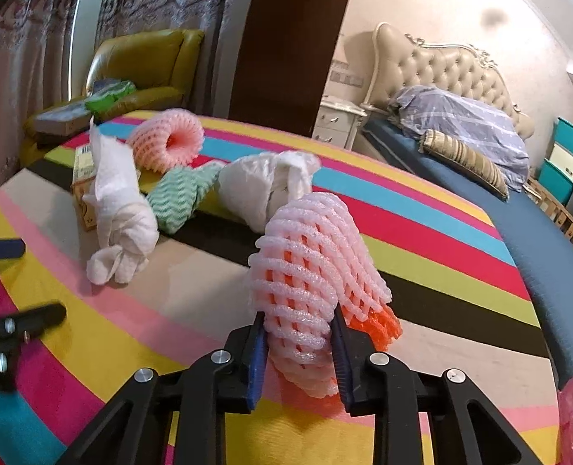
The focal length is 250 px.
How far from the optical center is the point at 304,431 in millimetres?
101

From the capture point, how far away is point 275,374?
12.5 cm

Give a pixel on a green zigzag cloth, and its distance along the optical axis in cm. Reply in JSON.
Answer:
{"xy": [177, 198], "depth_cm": 18.1}

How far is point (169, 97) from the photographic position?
1.064 m

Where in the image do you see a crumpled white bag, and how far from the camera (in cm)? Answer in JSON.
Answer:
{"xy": [264, 186], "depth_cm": 18.7}

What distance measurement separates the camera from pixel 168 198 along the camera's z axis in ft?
0.580

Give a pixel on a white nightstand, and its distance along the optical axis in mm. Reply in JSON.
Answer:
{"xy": [338, 120], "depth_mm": 1514}

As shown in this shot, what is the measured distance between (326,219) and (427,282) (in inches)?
6.36

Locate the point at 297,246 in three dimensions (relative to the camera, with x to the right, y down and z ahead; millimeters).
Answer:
(4, 5, 95)

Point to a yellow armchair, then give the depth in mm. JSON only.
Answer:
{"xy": [140, 70], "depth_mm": 1121}

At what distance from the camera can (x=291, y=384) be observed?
4.79 inches

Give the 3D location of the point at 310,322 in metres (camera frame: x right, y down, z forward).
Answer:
(0.009, 0.034, 0.092)

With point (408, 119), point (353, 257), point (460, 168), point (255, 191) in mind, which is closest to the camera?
point (353, 257)

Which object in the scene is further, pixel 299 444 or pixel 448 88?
pixel 448 88

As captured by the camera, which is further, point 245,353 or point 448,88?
point 448,88

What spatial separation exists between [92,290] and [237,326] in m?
0.109

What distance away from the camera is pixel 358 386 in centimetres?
6.3

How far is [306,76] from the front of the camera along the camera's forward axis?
0.646 m

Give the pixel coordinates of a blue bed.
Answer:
(545,248)

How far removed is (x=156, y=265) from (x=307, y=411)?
0.140 metres

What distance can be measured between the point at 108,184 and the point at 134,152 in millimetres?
114

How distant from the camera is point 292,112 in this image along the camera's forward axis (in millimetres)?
716
